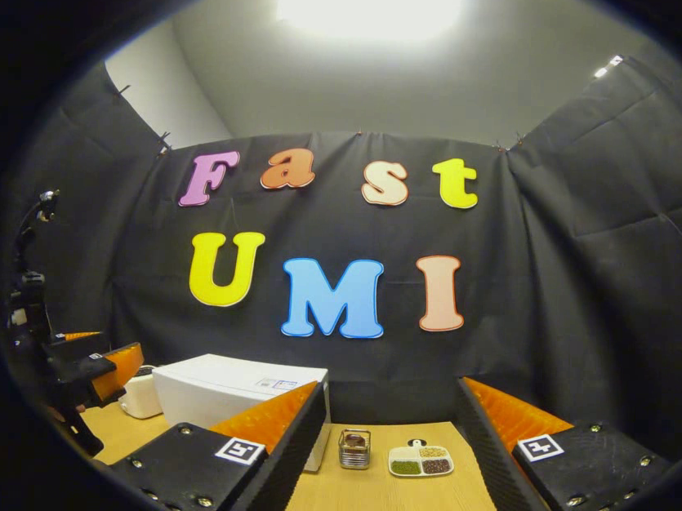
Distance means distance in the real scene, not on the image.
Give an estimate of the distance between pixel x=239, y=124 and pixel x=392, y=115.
64.6 inches

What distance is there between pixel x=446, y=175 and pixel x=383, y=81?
63.3 inches

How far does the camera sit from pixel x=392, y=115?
89.0 inches

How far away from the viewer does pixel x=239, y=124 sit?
95.8 inches

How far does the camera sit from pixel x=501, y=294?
32.4 inches

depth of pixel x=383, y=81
72.8 inches

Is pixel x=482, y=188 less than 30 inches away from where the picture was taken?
No

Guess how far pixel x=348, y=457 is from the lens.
16.9 inches

